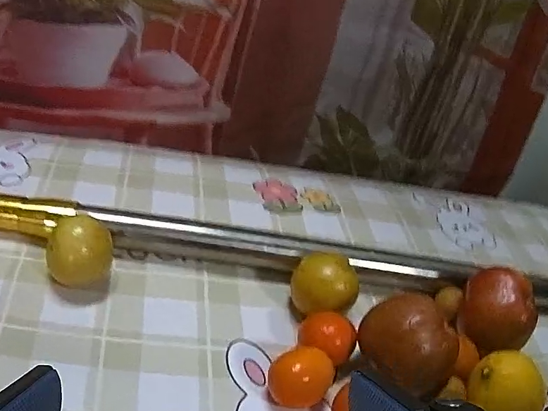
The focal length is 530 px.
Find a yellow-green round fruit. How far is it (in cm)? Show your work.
Position in the image: (77, 254)
Endpoints: (79, 214), (79, 286)
Apparent size = 286 - 214 = 72 px
Real size ≈ 4.7 cm
Distance = focal length * real size / apparent size = 530 * 4.7 / 72 = 34.6 cm
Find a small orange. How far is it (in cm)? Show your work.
Position in the image: (301, 375)
Endpoints: (268, 377), (333, 377)
Apparent size = 333 - 268 = 65 px
Real size ≈ 3.9 cm
Distance = focal length * real size / apparent size = 530 * 3.9 / 65 = 31.8 cm
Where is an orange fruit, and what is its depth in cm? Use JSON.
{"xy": [468, 356], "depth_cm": 32.1}
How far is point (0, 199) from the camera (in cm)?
37.2
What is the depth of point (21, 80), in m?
0.631
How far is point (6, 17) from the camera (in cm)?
57.7
